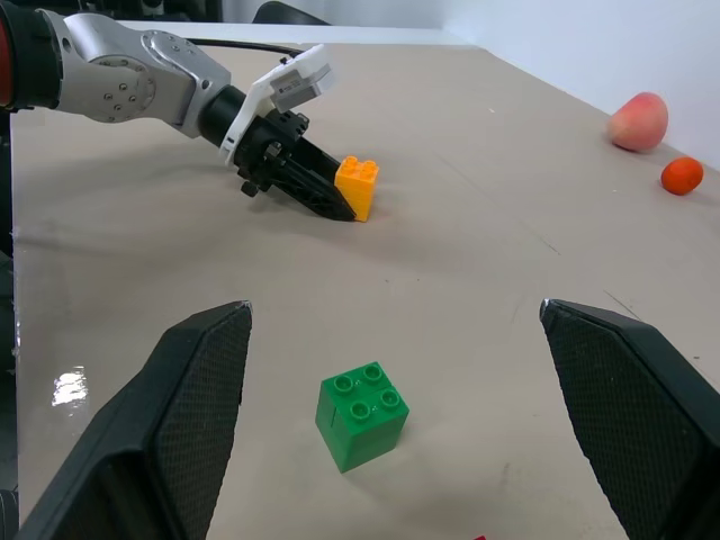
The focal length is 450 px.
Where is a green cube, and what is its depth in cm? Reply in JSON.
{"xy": [361, 415], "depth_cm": 19.6}
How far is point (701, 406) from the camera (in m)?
0.061
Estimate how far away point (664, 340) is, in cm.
7.4
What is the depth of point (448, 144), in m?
0.501
